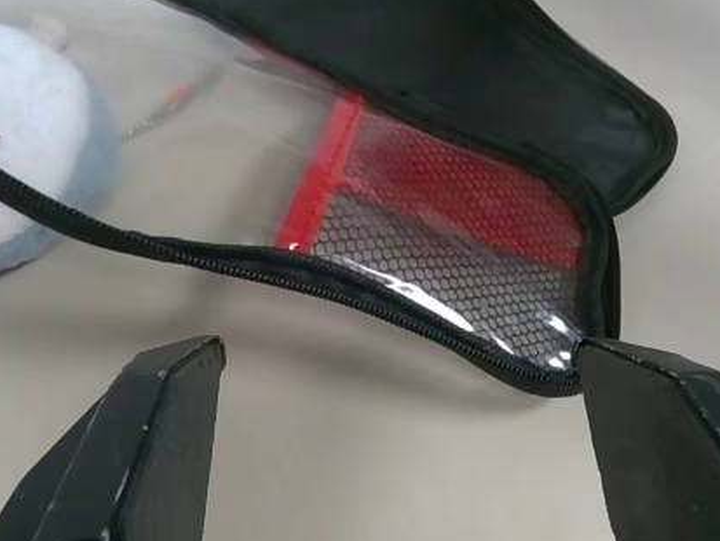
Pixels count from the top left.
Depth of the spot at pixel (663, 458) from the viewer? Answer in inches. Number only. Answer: 3.0
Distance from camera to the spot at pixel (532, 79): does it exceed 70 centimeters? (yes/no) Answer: no
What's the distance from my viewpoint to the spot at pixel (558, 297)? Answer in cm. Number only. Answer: 23.4
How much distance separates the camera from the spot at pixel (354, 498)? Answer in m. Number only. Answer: 0.187
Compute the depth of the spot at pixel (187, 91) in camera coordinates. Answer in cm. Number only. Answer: 28.2
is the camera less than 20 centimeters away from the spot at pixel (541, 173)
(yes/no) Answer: no
